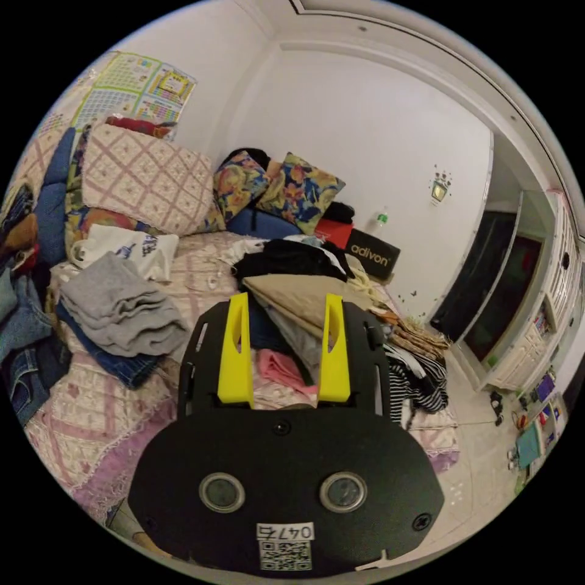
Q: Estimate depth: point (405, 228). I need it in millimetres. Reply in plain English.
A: Point (405, 228) lies at roughly 1463 millimetres from the camera.
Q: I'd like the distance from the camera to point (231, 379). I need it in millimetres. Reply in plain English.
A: The z-distance from the camera to point (231, 379) is 65 millimetres.
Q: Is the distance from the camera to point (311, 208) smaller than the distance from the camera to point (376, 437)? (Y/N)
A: N.
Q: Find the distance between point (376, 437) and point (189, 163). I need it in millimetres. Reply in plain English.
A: Measured point to point, point (376, 437) and point (189, 163) are 1442 millimetres apart.
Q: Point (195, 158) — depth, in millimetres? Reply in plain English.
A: The distance from the camera to point (195, 158) comes out to 880 millimetres.
